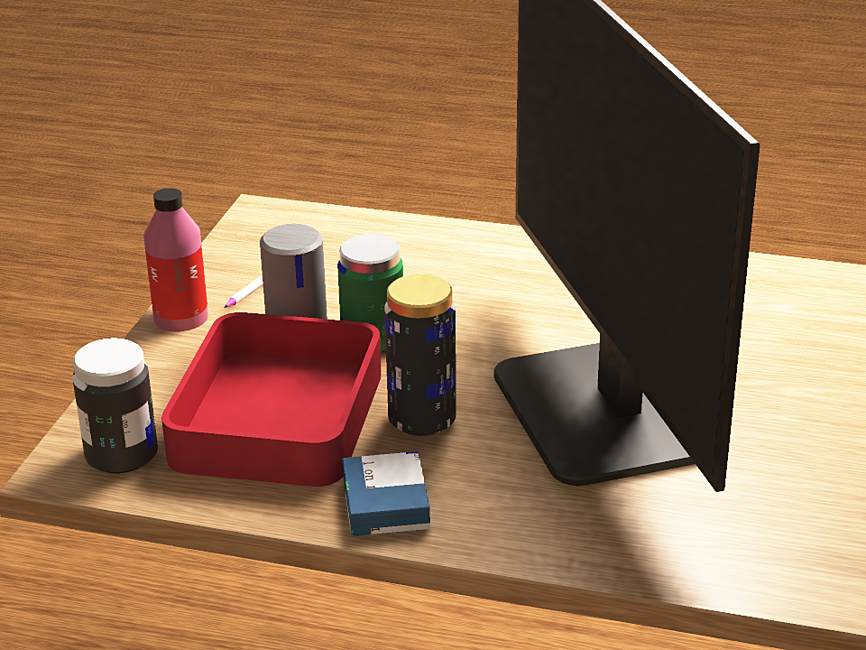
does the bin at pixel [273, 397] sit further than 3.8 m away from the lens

No

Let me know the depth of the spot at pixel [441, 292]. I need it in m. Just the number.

1.52

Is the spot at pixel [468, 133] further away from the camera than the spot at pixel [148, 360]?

Yes

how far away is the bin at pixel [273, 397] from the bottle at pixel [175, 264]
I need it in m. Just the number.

0.19

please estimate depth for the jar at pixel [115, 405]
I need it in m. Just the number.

1.49

